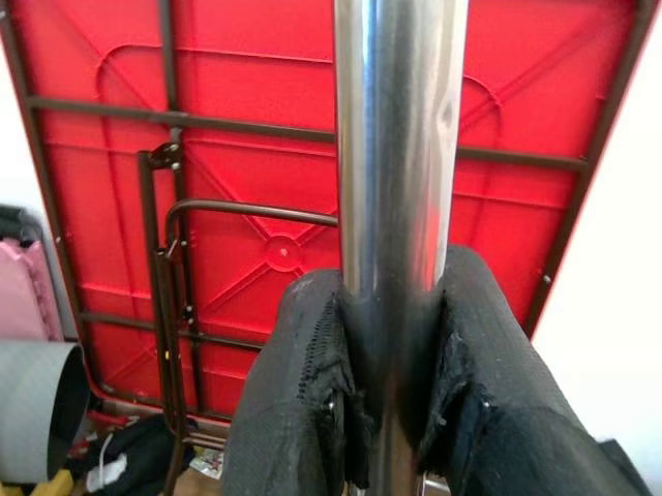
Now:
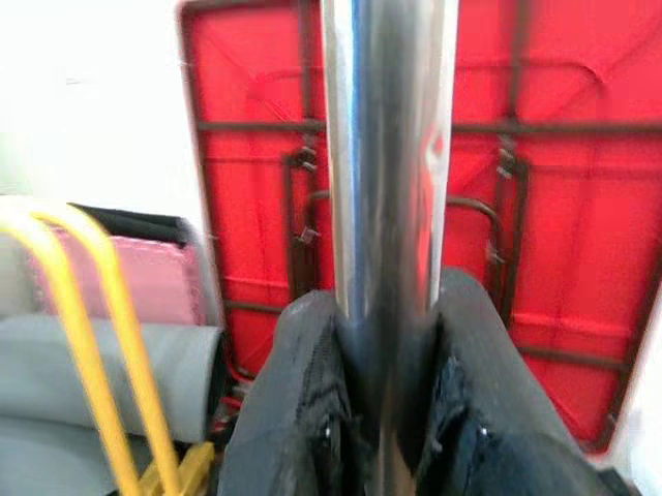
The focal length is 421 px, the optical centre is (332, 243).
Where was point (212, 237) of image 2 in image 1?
[60, 238]
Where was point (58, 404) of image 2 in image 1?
out of view
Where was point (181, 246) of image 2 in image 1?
[24, 245]
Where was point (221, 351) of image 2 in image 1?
[76, 370]
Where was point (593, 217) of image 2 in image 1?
[481, 243]
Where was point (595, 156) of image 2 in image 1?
[488, 183]
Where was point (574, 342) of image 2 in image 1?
hidden
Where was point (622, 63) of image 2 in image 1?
[518, 86]
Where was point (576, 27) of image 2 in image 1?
[476, 40]
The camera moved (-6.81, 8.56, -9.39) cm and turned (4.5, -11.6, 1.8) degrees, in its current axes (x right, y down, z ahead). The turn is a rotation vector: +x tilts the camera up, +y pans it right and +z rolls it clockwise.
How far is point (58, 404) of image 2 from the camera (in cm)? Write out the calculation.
In image 1: out of view, so can't triangulate
Depth ~ 88.6 cm
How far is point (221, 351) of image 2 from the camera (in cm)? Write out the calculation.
In image 1: (76, 370)
Lens distortion: small
With the camera's turn undone = (76, 370) rotated by (-4.5, 11.6, -1.8) degrees = (180, 400)
Disparity in y = 400 - 351 = 49 px
Pixels from centre = 400 - 243 = 157 px
Depth = (focal length * move down - pixels from centre * move ahead) / disparity = (421 * 8.56 - 157 * (-9.39)) / 49 = (3603.76 - (-1474.23)) / 49 = 5077.99 / 49 = 103.6 cm
